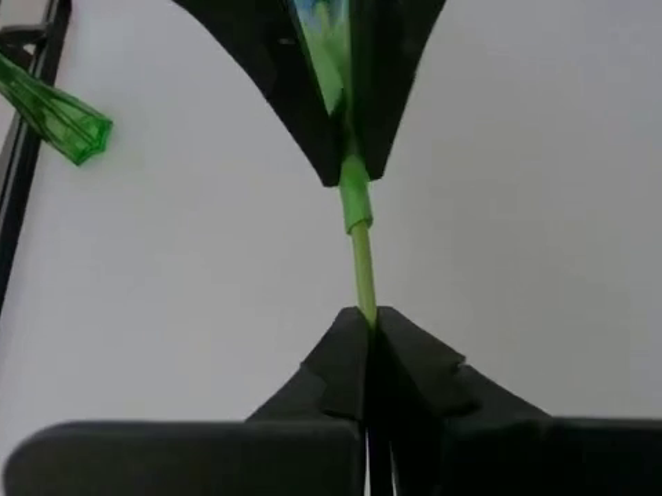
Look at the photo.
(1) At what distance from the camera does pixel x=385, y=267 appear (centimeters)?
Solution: 31.8 cm
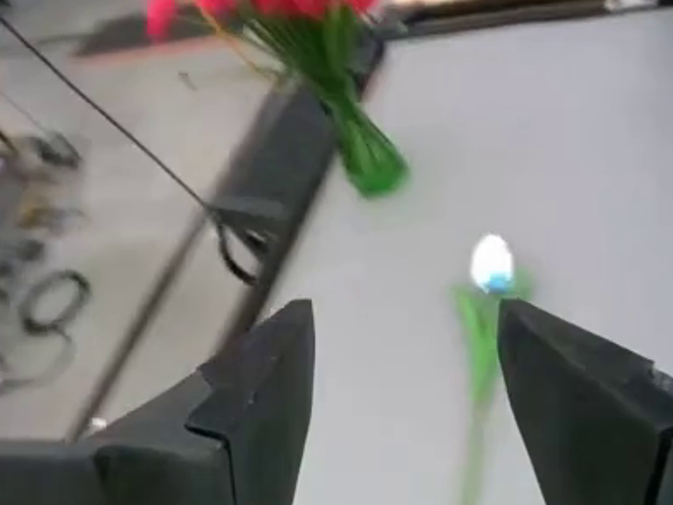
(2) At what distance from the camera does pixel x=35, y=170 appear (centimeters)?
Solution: 297.2 cm
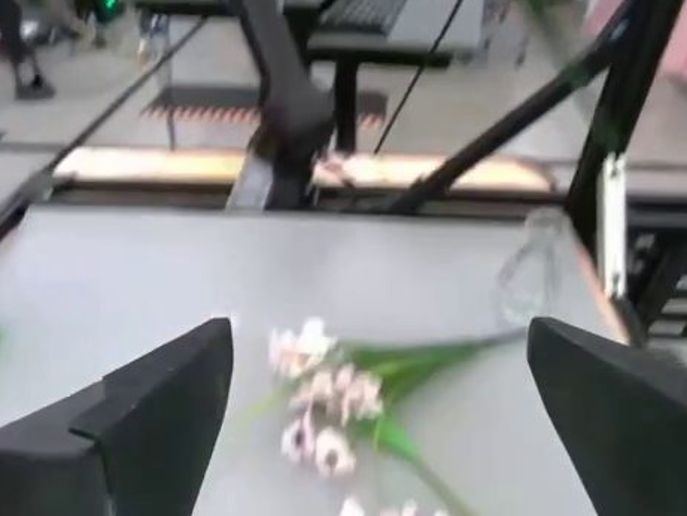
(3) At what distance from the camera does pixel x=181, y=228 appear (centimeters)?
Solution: 61.6 cm
